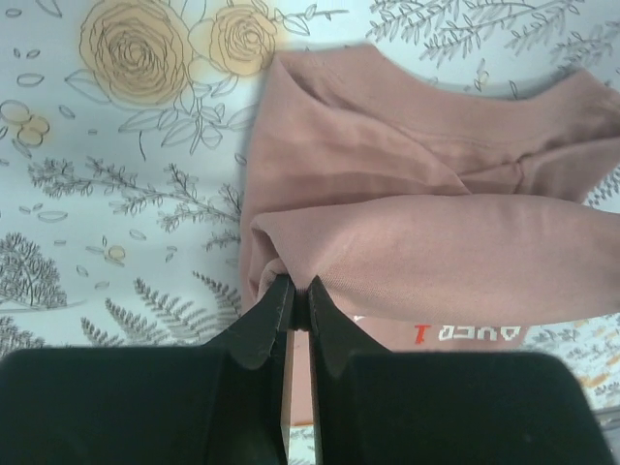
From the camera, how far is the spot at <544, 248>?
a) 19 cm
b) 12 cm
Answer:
a) 19 cm
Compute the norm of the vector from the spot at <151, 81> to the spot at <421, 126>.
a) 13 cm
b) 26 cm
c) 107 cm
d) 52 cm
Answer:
a) 13 cm
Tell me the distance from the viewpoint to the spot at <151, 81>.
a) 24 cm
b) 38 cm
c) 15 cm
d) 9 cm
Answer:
c) 15 cm
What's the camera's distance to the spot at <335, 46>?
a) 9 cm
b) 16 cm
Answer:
b) 16 cm
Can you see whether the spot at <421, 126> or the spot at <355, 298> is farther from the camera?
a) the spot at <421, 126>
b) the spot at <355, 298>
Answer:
a) the spot at <421, 126>
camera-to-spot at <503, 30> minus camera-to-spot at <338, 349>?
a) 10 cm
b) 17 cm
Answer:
a) 10 cm
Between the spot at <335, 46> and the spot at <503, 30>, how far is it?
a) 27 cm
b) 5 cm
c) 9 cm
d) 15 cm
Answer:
c) 9 cm
